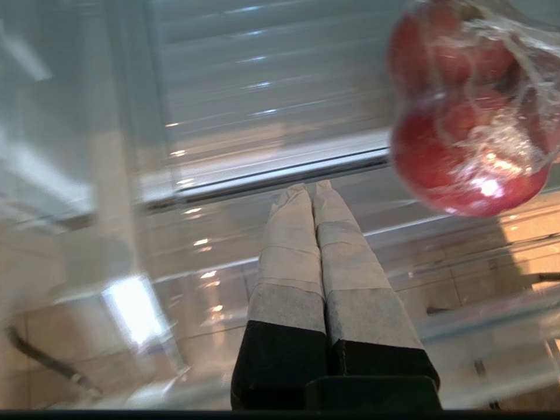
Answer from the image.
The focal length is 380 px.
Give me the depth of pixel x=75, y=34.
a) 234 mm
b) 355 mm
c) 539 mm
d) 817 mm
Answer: a
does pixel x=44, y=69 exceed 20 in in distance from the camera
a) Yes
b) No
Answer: b
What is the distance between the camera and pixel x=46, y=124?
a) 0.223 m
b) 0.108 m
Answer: a
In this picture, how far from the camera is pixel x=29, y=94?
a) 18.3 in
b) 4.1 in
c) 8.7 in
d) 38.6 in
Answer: c
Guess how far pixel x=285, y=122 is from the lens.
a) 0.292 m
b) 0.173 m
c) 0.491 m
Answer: a
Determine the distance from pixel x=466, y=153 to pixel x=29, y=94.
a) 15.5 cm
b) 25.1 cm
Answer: b
